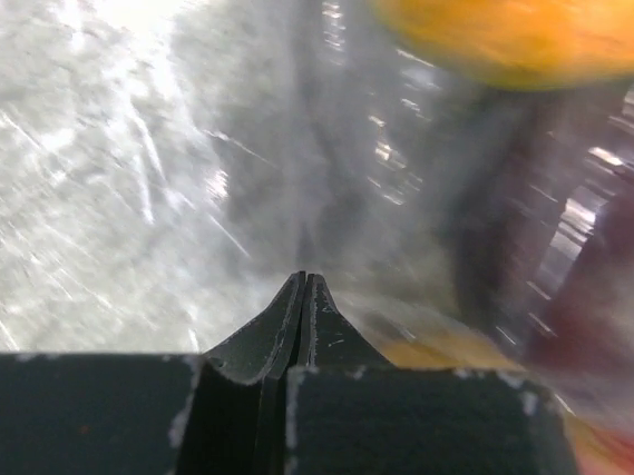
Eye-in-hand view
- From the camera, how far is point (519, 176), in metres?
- 0.14 metres
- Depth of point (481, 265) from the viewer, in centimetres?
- 15 centimetres
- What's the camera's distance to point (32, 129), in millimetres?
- 129 millimetres
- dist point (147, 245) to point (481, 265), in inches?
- 5 inches
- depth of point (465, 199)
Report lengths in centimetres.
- 15 centimetres
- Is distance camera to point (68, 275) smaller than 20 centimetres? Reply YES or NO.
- YES
